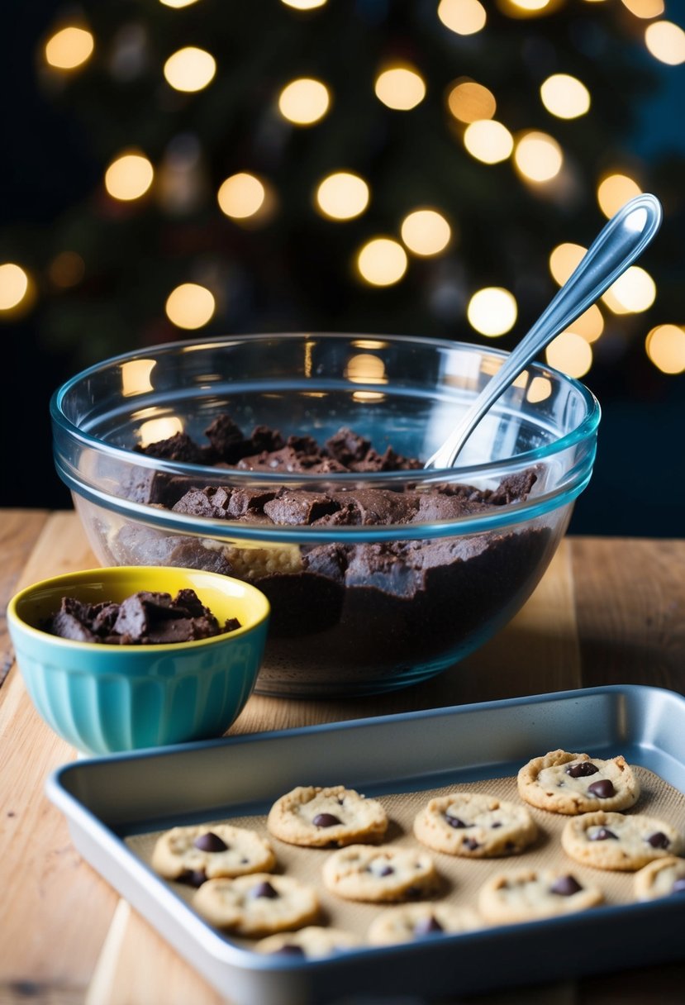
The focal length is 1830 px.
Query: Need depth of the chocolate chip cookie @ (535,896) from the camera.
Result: In this image, the depth of the chocolate chip cookie @ (535,896) is roughly 66.3 cm.
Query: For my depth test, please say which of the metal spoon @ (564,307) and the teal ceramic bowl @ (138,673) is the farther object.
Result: Ranking the metal spoon @ (564,307) and the teal ceramic bowl @ (138,673) by depth, the farther comes out as the metal spoon.
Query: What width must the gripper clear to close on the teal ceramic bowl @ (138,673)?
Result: The real width of the teal ceramic bowl @ (138,673) is roughly 9.8 cm.
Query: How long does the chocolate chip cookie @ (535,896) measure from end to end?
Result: Taking its longest dimension, the chocolate chip cookie @ (535,896) measures about 4.4 cm.
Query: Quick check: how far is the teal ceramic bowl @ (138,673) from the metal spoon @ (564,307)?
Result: Going straight from the teal ceramic bowl @ (138,673) to the metal spoon @ (564,307) covers 30.7 cm.
